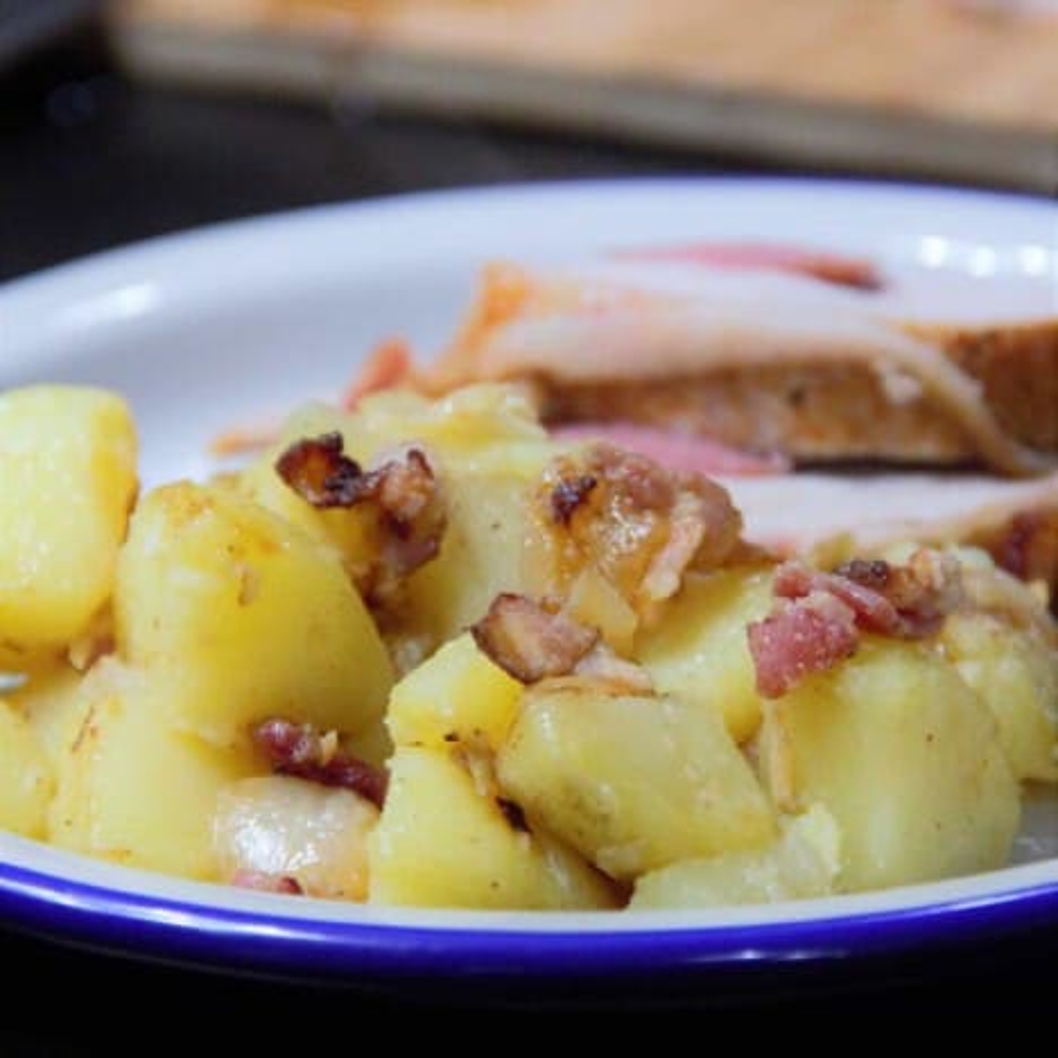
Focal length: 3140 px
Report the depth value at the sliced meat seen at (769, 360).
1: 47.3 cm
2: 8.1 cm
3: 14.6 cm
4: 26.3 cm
1: 47.3 cm
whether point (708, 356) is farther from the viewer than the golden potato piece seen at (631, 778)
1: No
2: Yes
2: Yes
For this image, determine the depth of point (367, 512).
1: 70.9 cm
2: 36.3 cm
2: 36.3 cm
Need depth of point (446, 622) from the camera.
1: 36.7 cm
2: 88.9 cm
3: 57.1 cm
1: 36.7 cm
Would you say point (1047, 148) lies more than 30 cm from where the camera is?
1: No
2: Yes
2: Yes
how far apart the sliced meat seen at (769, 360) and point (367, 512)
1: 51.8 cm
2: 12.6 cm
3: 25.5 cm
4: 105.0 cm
2: 12.6 cm
